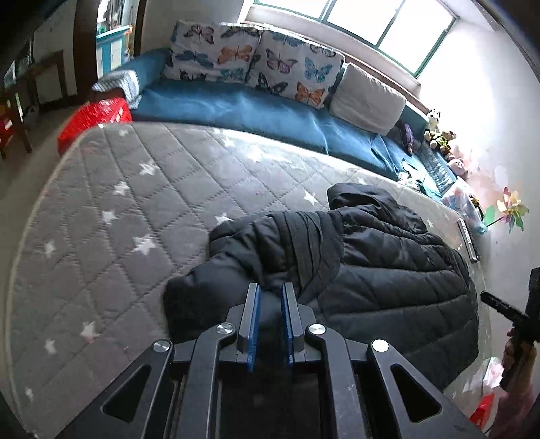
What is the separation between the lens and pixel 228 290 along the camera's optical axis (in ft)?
0.497

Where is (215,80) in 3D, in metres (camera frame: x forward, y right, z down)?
(1.394, -0.467, -1.283)

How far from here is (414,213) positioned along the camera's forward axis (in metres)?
0.337

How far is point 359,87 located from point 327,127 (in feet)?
2.227

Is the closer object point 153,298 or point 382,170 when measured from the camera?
point 153,298

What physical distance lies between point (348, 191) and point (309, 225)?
0.129 m

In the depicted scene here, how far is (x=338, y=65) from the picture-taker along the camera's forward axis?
1365mm

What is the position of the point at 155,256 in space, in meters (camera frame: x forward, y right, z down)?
(0.237, -0.149, 0.033)

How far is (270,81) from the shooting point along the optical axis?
4.805 feet

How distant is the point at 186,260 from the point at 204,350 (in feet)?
0.672

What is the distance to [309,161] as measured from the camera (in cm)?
44.9

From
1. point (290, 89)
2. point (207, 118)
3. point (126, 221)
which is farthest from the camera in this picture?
point (290, 89)

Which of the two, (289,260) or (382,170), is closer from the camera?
(289,260)

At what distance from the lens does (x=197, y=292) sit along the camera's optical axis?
151 millimetres

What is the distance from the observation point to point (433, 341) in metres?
0.152

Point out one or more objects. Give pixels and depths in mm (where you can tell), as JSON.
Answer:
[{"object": "blue sofa", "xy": [243, 111], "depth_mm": 1236}, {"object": "grey star-patterned mattress", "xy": [135, 209], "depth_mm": 258}, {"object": "red basket", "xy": [96, 118]}, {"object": "black quilted jacket", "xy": [388, 267], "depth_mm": 215}]

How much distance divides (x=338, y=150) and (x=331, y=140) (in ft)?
0.360

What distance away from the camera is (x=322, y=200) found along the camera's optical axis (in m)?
0.394
